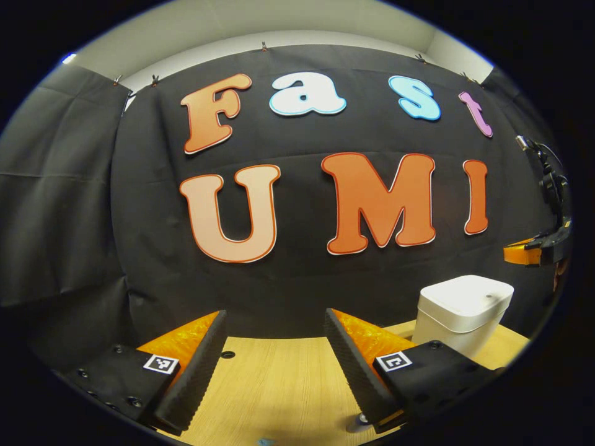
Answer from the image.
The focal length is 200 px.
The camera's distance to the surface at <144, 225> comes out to 20.8 inches.
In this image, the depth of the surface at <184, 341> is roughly 3.1 inches.
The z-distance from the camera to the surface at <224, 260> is 22.5 inches.
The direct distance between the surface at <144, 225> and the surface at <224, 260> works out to 12.7 inches.
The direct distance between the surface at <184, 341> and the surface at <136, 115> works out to 40.1 inches.
